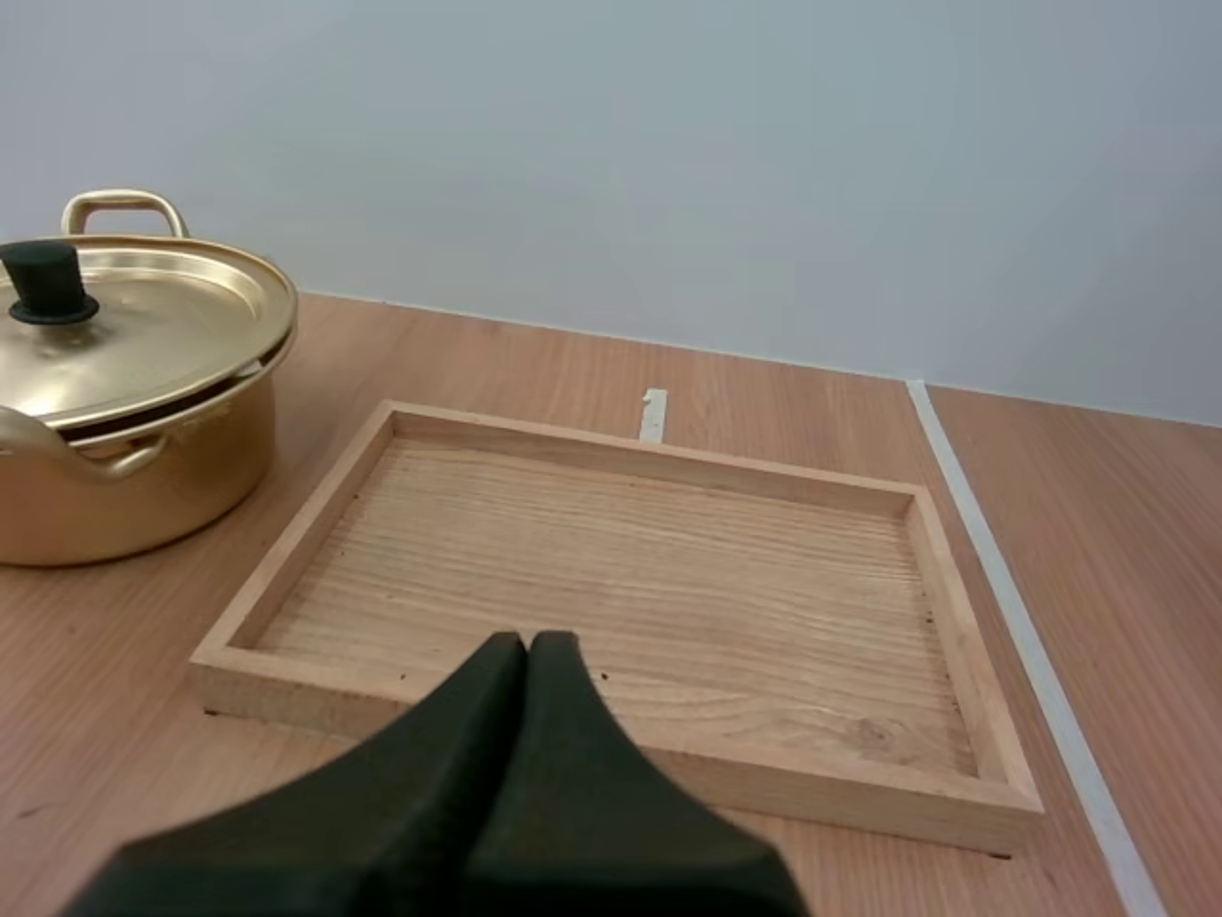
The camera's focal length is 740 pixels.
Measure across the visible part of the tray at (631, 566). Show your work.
Actual size ≈ 25.9 cm
Opposite edges: (272, 550), (994, 677)
Size in pixels = √((994 − 272)² + (677 − 550)²) = 733 px
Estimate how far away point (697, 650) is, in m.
0.270
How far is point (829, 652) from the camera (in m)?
0.277
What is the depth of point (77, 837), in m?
0.204
